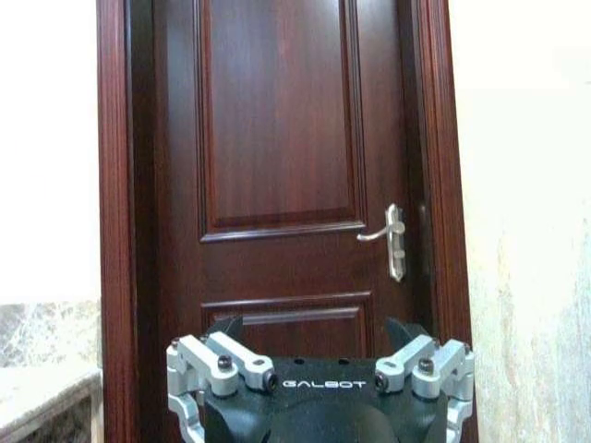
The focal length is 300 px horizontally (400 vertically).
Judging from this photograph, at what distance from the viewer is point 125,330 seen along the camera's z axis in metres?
0.690

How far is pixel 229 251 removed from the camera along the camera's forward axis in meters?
0.794

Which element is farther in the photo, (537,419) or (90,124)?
(90,124)

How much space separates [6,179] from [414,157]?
994mm

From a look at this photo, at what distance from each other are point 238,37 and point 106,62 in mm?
328

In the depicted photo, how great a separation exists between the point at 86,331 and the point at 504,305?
94.0 centimetres

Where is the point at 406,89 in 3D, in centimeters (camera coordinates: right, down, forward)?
(26.6, -25.2, 76.8)

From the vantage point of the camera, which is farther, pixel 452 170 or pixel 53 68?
pixel 53 68

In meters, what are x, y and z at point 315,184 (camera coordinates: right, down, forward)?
(0.035, -0.073, 0.794)

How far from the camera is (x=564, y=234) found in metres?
0.659

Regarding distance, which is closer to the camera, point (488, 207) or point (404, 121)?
point (488, 207)

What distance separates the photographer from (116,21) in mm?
728

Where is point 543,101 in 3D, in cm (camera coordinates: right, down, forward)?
(54.1, -20.0, 67.8)

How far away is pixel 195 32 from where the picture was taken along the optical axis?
2.722 ft

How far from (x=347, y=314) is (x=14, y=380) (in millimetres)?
724

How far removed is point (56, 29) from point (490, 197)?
108.4cm

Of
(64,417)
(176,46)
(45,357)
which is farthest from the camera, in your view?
(176,46)

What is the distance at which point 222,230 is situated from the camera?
2.621ft

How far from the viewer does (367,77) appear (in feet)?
2.619

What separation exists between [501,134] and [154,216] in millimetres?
859

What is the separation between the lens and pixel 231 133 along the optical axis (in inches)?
31.98

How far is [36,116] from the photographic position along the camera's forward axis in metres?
0.734

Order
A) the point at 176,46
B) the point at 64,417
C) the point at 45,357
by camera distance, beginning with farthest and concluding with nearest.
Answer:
the point at 176,46 > the point at 45,357 > the point at 64,417
